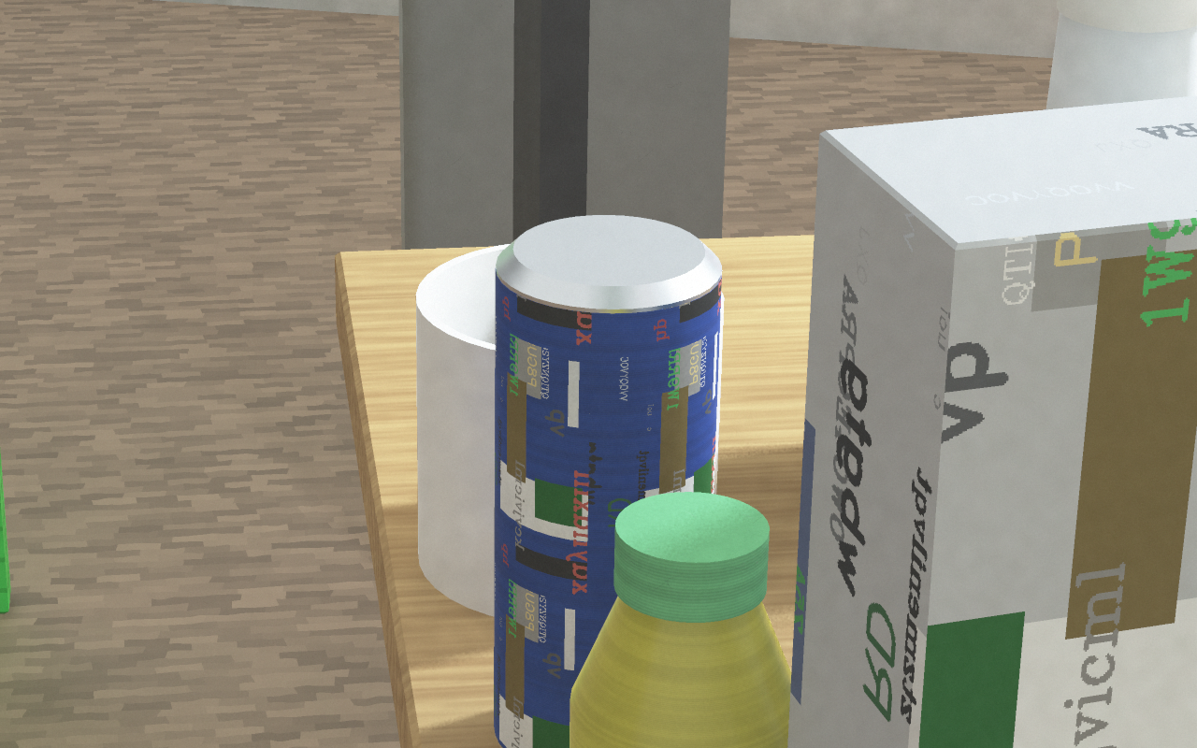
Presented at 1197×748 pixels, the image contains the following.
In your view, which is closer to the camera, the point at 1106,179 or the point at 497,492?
the point at 1106,179

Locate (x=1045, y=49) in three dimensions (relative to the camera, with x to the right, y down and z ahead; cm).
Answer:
(57.5, -41.8, 371.7)

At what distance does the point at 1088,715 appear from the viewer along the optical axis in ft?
1.628

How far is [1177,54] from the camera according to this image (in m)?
0.574

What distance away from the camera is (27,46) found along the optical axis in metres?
3.690

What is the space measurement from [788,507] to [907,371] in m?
0.381

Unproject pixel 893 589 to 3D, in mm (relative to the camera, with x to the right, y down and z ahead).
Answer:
(50, 37, 490)

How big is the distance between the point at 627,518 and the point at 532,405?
0.360 ft

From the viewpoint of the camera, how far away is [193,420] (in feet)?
8.784

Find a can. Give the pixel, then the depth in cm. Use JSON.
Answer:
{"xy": [588, 435], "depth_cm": 66.6}

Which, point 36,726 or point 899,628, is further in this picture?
point 36,726

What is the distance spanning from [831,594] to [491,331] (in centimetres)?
32.4

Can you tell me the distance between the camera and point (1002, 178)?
478 mm

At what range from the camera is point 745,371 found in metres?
0.942

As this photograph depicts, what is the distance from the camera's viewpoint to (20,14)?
3813 mm

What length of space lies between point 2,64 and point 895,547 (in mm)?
3262

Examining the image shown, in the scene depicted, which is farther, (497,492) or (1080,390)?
(497,492)

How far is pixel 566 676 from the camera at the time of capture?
69.3 cm
